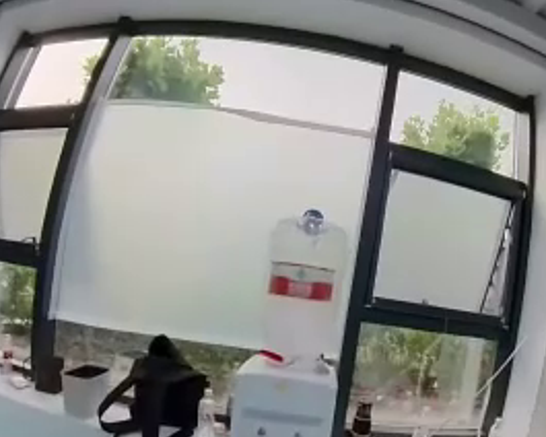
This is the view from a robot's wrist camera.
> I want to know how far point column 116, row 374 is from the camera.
1.58 m
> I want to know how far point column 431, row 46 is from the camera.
1.69 m
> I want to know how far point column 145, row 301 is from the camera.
1.64 m
